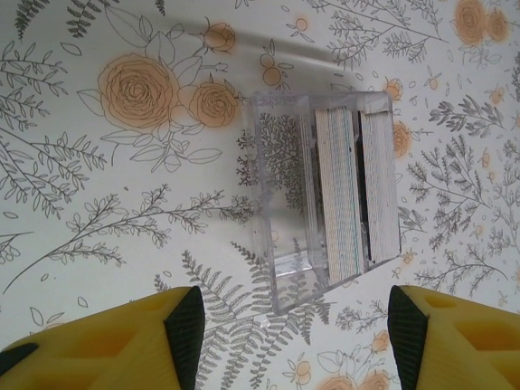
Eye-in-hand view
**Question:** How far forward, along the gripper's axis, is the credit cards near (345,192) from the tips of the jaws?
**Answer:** Roughly 8.2 cm ahead of the tips.

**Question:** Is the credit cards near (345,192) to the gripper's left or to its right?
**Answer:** That's right.

